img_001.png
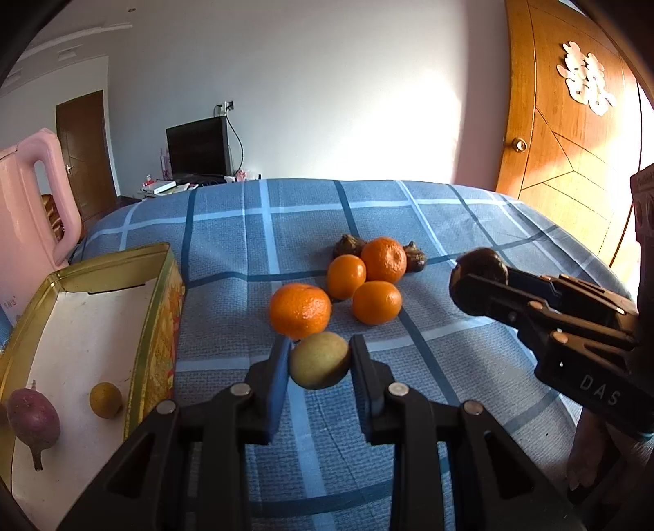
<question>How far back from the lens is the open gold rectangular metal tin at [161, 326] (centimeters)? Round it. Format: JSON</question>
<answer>{"answer_cm": 15}</answer>
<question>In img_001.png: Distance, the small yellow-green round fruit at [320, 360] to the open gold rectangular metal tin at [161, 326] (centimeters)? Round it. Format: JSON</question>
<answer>{"answer_cm": 12}</answer>
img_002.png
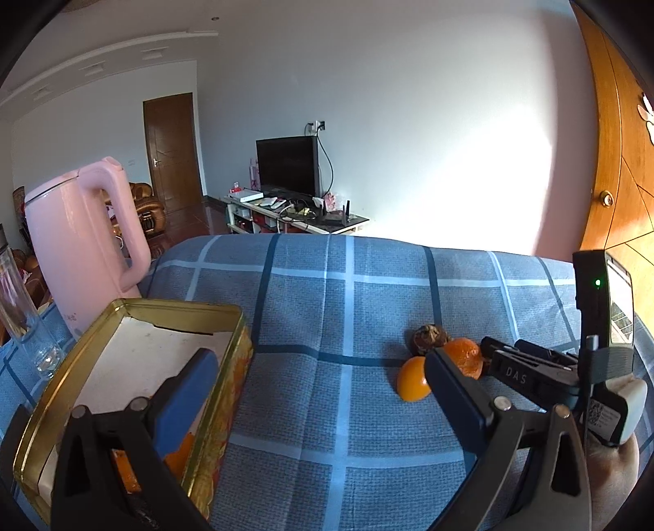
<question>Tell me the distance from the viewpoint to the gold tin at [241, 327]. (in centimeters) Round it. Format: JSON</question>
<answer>{"answer_cm": 22}</answer>
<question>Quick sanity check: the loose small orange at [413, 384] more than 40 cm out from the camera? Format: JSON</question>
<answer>{"answer": false}</answer>
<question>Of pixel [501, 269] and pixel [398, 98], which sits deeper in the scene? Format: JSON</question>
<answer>{"answer": "pixel [398, 98]"}</answer>
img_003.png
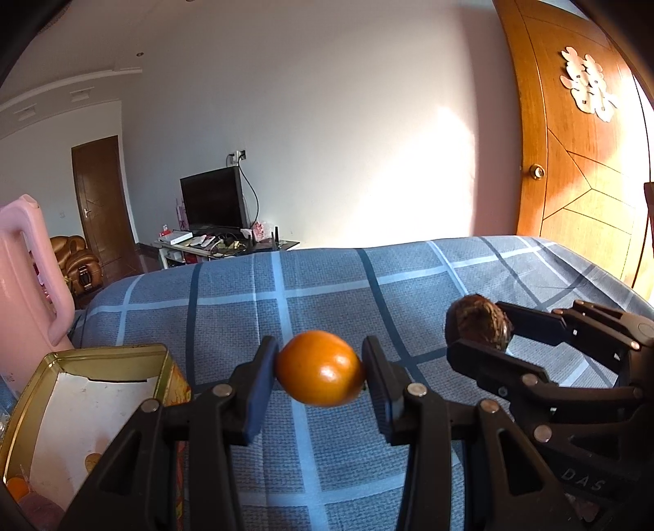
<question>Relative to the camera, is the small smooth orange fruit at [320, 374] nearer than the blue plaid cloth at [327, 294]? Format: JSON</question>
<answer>{"answer": true}</answer>
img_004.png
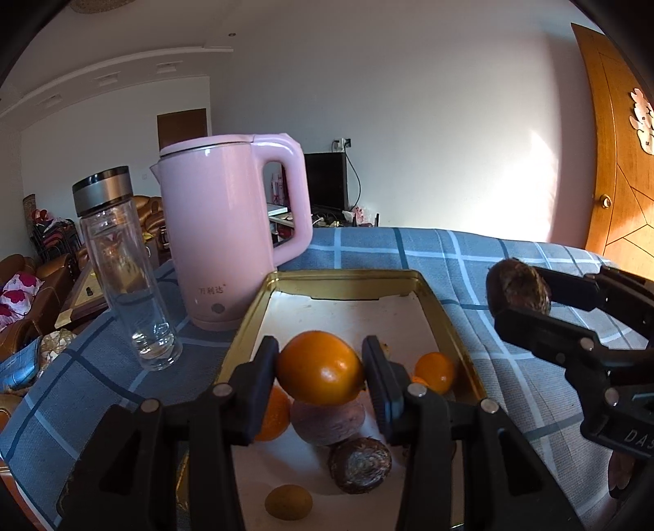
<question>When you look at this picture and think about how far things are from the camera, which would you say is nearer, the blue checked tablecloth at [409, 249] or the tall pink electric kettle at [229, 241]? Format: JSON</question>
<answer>{"answer": "tall pink electric kettle"}</answer>
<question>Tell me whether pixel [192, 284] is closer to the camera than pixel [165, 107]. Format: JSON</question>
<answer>{"answer": true}</answer>
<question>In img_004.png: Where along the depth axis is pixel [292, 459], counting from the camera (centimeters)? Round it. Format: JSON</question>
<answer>{"answer_cm": 15}</answer>
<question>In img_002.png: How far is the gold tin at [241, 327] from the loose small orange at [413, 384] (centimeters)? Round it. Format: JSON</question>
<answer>{"answer_cm": 16}</answer>
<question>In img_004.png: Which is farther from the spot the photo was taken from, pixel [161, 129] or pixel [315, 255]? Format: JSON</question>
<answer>{"answer": "pixel [161, 129]"}</answer>
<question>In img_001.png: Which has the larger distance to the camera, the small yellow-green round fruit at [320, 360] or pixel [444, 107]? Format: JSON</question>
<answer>{"answer": "pixel [444, 107]"}</answer>
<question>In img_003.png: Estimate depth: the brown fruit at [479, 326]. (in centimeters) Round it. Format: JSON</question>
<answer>{"answer_cm": 11}</answer>
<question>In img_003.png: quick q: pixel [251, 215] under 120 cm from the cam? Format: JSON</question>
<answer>{"answer": false}</answer>
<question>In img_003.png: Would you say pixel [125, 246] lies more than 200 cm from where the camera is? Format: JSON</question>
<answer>{"answer": true}</answer>
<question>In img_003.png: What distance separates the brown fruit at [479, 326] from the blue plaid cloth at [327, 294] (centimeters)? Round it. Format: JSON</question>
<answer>{"answer_cm": 18}</answer>
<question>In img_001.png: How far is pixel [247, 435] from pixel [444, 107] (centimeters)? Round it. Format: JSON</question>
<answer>{"answer_cm": 130}</answer>
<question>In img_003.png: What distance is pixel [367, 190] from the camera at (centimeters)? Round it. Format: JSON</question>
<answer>{"answer_cm": 124}</answer>
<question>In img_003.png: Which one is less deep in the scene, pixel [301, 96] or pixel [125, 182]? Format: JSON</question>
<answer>{"answer": "pixel [301, 96]"}</answer>
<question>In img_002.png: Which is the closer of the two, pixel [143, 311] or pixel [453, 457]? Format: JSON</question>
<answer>{"answer": "pixel [453, 457]"}</answer>
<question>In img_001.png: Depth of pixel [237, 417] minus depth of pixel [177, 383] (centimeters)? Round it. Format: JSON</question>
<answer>{"answer_cm": -8}</answer>
